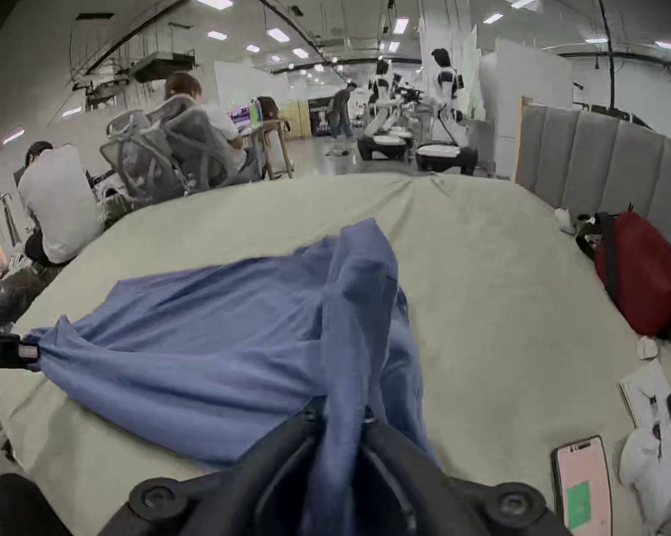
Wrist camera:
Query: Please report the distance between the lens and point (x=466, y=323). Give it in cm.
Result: Around 28.5 cm
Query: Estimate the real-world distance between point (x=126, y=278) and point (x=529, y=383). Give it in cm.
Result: Around 80.2 cm
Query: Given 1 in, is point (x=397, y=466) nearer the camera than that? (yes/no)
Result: No
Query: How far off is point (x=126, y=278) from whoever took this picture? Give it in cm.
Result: Around 48.1 cm
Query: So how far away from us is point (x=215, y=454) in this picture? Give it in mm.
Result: Around 129 mm
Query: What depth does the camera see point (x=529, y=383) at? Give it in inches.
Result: Around 7.8 in
